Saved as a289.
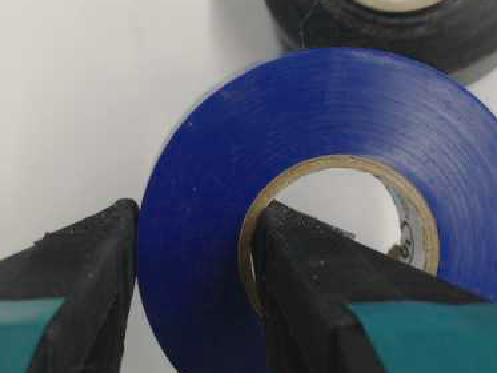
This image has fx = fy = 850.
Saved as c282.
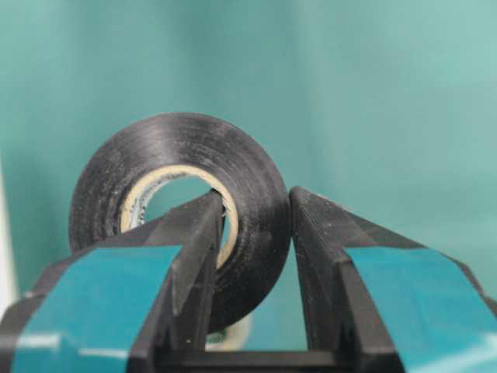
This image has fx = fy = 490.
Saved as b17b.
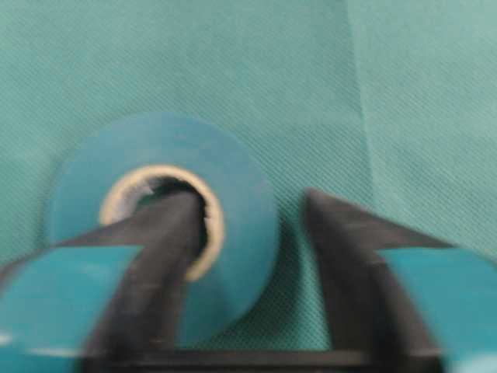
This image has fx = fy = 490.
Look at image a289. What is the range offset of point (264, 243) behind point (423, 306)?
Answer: roughly 4.4 centimeters
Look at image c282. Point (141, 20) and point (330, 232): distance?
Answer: roughly 18.2 centimeters
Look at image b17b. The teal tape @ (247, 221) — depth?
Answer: roughly 14.2 centimeters
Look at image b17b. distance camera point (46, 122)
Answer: roughly 16.6 centimeters
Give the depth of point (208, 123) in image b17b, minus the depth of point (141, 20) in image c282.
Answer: -10.7 centimeters
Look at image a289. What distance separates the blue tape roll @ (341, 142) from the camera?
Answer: roughly 13.9 centimeters
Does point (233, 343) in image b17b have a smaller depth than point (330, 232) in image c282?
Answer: no
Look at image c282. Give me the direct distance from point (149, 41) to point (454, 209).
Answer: roughly 17.3 centimeters
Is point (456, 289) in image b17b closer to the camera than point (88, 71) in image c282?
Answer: yes
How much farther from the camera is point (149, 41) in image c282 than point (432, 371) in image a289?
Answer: 17.3 centimeters
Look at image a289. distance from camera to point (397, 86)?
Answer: roughly 13.9 centimeters
